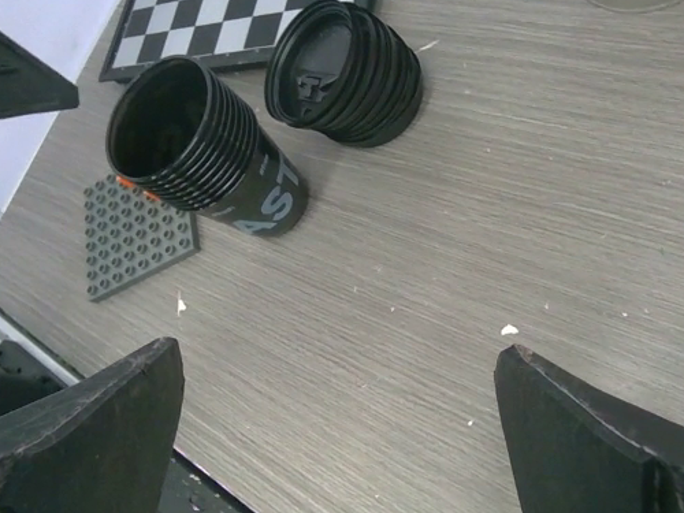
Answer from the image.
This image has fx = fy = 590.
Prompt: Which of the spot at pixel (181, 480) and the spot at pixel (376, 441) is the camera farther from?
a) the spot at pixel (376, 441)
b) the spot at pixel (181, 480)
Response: b

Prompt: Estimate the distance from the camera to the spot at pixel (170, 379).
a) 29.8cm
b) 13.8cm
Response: b

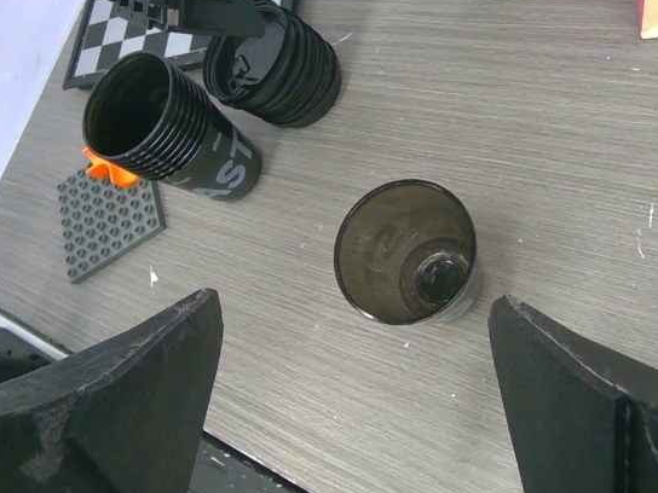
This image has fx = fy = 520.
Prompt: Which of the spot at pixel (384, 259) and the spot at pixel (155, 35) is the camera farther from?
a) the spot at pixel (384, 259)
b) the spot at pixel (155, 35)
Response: b

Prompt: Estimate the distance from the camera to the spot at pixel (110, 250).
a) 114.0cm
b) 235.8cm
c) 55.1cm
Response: c

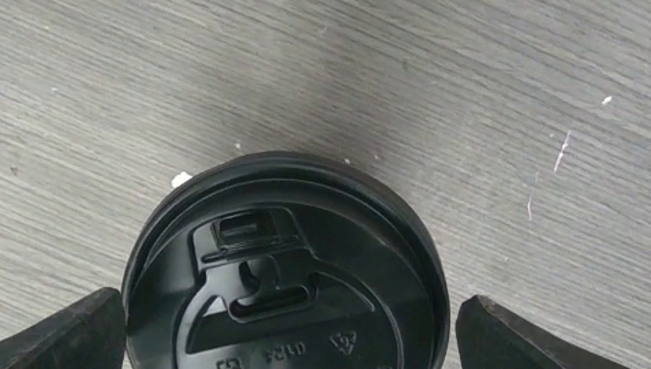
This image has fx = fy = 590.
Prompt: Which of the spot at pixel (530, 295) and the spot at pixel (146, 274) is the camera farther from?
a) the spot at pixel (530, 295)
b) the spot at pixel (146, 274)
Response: a

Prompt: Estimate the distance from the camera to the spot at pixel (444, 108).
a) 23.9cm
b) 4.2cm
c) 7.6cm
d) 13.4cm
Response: a

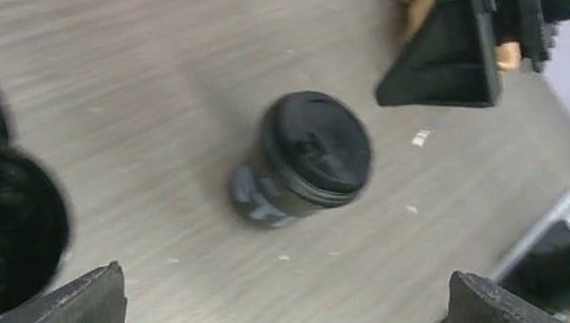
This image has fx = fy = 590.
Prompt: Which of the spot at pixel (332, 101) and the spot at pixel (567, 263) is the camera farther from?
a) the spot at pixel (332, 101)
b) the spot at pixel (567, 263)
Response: b

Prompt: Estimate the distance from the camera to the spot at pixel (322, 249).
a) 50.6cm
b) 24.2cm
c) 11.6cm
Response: a

